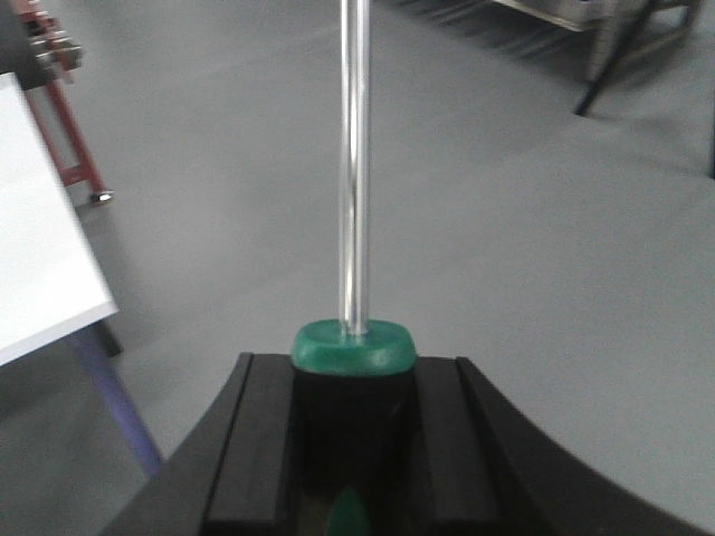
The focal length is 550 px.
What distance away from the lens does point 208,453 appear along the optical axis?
8.5cm

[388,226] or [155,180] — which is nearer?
[388,226]

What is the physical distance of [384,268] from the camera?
168.1 centimetres

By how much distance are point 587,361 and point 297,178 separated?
3.769 ft

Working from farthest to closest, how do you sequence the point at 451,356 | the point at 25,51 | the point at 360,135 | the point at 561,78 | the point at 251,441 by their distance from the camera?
the point at 561,78
the point at 451,356
the point at 25,51
the point at 360,135
the point at 251,441

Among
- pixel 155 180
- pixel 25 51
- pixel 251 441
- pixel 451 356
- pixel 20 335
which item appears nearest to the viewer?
pixel 251 441

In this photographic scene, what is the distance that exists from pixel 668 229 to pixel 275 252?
1.228 m

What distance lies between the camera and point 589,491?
0.231 feet

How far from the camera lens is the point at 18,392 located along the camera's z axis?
143.1cm

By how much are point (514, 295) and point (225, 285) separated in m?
0.849

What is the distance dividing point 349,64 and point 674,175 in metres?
2.127

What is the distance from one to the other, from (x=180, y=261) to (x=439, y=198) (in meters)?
0.881

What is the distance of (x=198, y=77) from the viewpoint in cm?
260.0

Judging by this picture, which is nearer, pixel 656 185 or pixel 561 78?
pixel 656 185

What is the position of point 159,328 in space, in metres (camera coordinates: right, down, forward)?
(-0.557, 0.224, 1.562)

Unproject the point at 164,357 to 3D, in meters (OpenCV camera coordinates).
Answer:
(-0.516, 0.292, 1.491)

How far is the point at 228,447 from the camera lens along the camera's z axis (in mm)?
88

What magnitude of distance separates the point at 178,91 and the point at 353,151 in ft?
8.649

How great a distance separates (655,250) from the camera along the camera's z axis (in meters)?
1.675

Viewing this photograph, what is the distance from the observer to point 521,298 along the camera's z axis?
1571 millimetres

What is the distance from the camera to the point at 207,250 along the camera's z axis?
1776 millimetres

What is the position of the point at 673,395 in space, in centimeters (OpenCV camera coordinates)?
(75.4, 35.2, 133.7)
